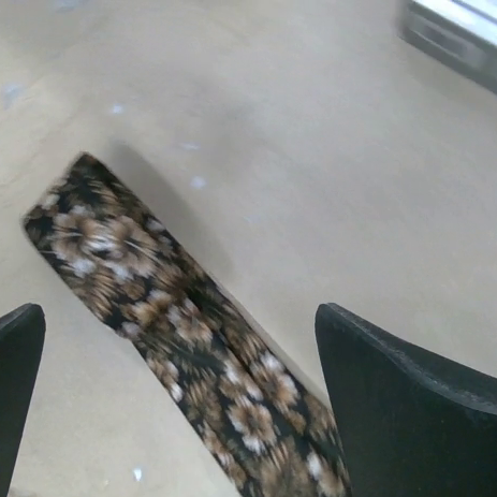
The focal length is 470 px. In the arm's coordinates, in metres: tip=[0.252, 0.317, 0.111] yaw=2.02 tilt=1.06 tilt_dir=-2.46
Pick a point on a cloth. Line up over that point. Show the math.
Cloth: at (264, 426)
Where the gripper would land: (252, 316)
Gap right in the picture ≈ 0.008 m
Gap up in the picture ≈ -0.053 m
Picture right, in the arm's axes = (cos(yaw), sin(yaw)) = (cos(2.02), sin(2.02)) = (-0.434, 0.901)
Picture up, in the arm's axes = (-sin(yaw), cos(yaw)) = (-0.901, -0.434)
Move = gap right × picture right + gap up × picture up = 0.008 × (-0.434, 0.901) + (-0.053) × (-0.901, -0.434) = (0.044, 0.030) m
New position = tip + move = (0.252, 0.317) + (0.044, 0.030) = (0.296, 0.347) m
Distance to move = √(0.044² + 0.030²) = 0.053 m
Already lined up (within 0.02 m)? 0.053 ≥ 0.02, so no
